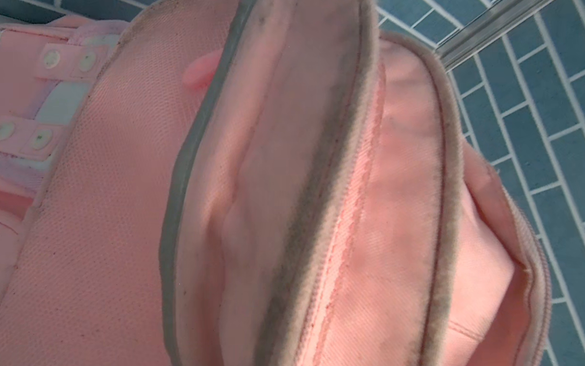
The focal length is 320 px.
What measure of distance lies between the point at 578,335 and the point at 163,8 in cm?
65.7

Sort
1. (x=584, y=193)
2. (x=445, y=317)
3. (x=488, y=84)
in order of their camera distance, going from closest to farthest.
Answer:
(x=445, y=317) < (x=584, y=193) < (x=488, y=84)

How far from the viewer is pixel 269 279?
0.08m

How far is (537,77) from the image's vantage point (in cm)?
58.7

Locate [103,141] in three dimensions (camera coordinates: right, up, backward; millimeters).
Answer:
(-88, 18, -143)

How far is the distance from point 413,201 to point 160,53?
0.13m

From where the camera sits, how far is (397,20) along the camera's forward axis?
22.17 inches

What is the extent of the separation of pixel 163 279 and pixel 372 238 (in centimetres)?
7.2

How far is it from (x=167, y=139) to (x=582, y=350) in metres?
0.65

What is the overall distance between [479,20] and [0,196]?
694mm

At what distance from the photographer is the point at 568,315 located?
51.8cm

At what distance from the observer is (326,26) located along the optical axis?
104 mm

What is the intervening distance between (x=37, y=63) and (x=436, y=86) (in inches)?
10.67

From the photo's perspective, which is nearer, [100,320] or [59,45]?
[100,320]

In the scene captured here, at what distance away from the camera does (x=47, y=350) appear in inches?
4.25

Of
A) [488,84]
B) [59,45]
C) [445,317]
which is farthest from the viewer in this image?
[488,84]

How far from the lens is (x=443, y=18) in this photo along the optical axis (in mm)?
599

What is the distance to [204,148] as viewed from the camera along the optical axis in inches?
4.20

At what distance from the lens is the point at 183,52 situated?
5.93 inches

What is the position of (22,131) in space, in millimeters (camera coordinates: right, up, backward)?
(-185, 34, -207)

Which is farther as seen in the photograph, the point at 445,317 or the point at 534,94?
the point at 534,94

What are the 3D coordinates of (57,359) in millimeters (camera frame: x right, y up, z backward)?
(-92, -64, -106)

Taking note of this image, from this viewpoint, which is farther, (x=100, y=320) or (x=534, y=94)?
(x=534, y=94)
